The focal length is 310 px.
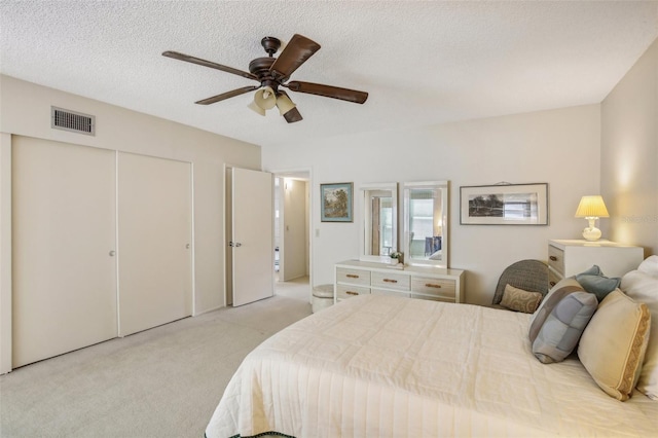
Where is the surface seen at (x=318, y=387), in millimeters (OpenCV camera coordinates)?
(-48, 744, 1390)

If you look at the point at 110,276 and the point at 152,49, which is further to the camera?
the point at 110,276

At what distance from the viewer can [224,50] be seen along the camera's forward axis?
2148 mm

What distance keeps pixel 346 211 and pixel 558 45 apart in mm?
2897

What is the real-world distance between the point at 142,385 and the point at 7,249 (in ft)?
5.29

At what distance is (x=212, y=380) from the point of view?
2.48m

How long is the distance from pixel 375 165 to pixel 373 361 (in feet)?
10.2

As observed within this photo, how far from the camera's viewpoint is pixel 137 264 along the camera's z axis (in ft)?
11.6

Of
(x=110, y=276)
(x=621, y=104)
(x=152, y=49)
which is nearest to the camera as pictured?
(x=152, y=49)

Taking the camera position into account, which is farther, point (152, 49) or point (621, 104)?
point (621, 104)

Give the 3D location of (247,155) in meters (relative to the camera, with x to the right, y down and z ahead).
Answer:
(-1.28, -0.99, 4.90)

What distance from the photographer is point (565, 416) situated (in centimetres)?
109

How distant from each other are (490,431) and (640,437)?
43 cm

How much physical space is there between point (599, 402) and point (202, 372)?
2.59 m

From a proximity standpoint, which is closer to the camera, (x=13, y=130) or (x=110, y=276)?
(x=13, y=130)

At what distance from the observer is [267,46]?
199 cm

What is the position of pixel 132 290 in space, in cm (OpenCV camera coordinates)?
(-219, 79, 348)

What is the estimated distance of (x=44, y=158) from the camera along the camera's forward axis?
285cm

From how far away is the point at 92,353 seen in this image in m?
2.98

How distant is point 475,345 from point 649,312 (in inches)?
28.1

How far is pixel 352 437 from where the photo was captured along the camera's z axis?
51.9 inches

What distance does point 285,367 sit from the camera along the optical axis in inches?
58.4

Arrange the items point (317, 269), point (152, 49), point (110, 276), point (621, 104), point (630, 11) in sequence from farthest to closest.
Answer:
point (317, 269), point (110, 276), point (621, 104), point (152, 49), point (630, 11)
